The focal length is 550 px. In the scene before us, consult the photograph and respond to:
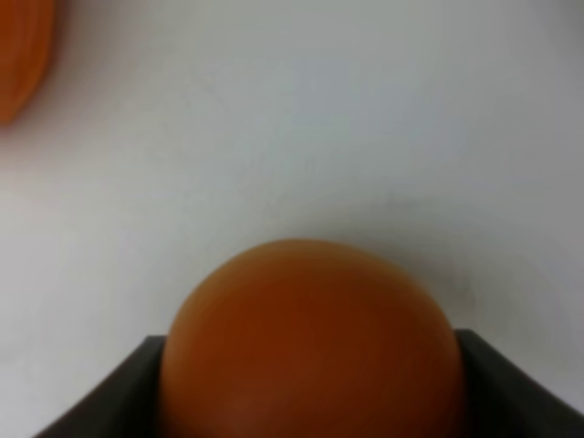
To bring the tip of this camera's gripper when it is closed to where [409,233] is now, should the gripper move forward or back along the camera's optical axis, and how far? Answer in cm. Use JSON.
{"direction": "forward", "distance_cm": 2.7}

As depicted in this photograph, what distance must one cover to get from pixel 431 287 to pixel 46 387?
0.107m

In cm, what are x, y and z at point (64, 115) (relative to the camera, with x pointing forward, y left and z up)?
(14.4, 5.9, 2.8)

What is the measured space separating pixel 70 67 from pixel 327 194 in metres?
0.074

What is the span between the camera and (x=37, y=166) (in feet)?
0.475

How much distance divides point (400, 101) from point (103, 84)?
7.7 centimetres

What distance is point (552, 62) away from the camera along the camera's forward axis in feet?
0.473

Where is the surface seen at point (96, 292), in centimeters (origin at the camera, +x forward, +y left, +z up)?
(14.8, 5.2, -1.9)

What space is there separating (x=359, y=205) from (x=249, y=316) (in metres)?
0.063

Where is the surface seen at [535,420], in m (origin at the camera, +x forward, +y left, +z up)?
(0.082, -0.036, -0.029)

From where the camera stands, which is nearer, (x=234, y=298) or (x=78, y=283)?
(x=234, y=298)

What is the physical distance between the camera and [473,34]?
143 mm

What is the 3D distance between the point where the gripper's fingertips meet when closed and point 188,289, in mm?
45

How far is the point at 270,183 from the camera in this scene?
146mm

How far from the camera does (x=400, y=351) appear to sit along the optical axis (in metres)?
0.091

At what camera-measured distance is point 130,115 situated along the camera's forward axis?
14.4 centimetres

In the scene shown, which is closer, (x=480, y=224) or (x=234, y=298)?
(x=234, y=298)

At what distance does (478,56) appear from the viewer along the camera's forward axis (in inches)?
5.65

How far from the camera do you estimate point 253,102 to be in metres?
0.144

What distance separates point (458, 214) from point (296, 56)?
6.0 cm

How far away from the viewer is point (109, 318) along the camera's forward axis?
0.487 feet

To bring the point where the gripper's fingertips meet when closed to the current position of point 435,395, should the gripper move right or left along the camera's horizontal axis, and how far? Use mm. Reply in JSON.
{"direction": "right", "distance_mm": 19}

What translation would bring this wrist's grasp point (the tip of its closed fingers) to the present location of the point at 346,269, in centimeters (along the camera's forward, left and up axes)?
(-1.9, -0.5, 2.2)

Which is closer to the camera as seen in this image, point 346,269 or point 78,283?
point 346,269
